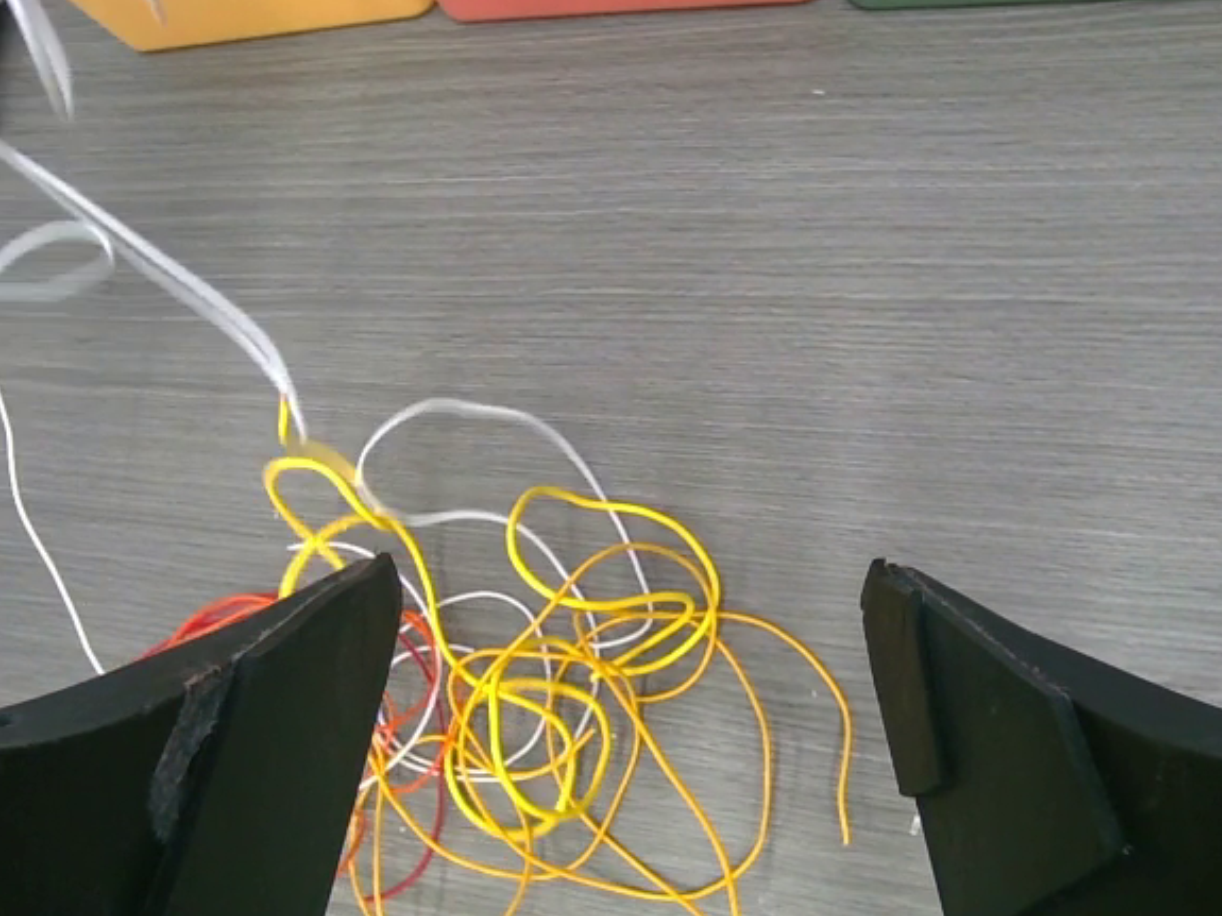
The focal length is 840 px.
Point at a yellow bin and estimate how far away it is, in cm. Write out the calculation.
Pixel: (207, 9)
Endpoints: (88, 13), (419, 13)
Size in the image = 419 - 88 = 331 px
True size ~ 16.2 cm
Depth = focal length * true size / size in the image = 840 * 16.2 / 331 = 41.1 cm
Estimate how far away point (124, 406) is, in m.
0.389
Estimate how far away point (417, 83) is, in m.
0.382
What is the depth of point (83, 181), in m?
0.420
